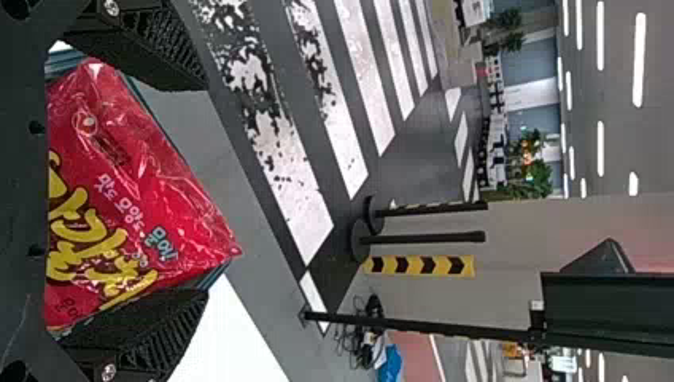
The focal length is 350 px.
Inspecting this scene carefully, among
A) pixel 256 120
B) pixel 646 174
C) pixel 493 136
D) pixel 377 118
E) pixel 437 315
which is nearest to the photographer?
pixel 256 120

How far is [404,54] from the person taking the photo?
4120 mm

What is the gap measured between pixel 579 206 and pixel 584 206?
0.092ft

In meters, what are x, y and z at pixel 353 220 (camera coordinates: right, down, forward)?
(0.123, 0.230, 2.569)

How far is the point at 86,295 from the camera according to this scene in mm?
242

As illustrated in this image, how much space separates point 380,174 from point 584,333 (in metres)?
2.000

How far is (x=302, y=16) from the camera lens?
7.203ft

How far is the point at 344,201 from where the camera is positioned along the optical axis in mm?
2460

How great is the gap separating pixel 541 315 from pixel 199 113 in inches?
64.41

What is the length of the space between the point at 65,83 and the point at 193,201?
112 millimetres

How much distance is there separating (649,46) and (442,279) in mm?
4524

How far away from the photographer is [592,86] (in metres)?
7.564

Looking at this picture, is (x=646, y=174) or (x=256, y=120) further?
(x=646, y=174)

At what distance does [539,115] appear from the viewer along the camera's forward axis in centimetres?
1255.8

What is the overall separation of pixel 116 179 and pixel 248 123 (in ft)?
4.930

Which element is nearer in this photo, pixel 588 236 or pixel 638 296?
pixel 638 296

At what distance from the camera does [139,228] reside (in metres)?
0.244

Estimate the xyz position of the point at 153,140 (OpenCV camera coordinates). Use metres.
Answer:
(-0.133, -0.035, 0.249)

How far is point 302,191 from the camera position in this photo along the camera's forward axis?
2022mm

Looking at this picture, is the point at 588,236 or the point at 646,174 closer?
the point at 588,236

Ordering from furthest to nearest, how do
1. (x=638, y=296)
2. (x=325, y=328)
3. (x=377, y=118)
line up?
1. (x=377, y=118)
2. (x=325, y=328)
3. (x=638, y=296)

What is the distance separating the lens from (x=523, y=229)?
7.905ft

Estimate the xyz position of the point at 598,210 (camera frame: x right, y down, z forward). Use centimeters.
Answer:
(178.8, 14.7, 233.7)
